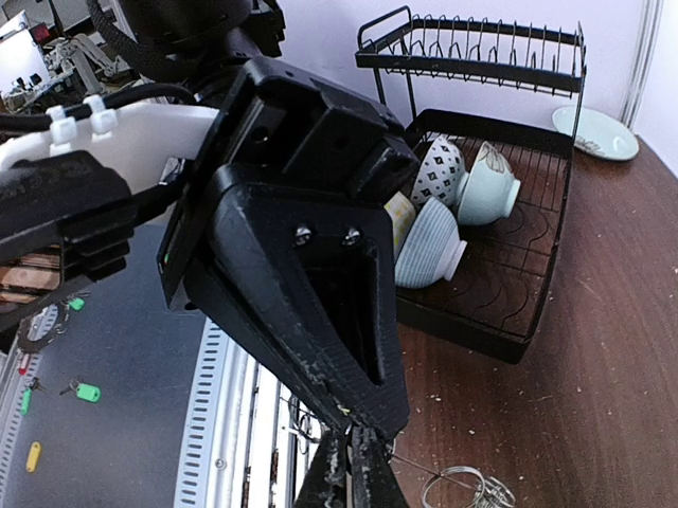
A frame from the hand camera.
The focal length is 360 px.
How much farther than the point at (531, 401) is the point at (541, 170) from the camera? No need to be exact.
Roughly 8 inches.
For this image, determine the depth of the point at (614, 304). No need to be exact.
The camera is 14 inches from the point at (614, 304).
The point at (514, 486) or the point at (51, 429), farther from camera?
The point at (51, 429) is more distant.
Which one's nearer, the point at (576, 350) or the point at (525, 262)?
That would be the point at (576, 350).
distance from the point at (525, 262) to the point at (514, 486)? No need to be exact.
Best guess: 10 inches.
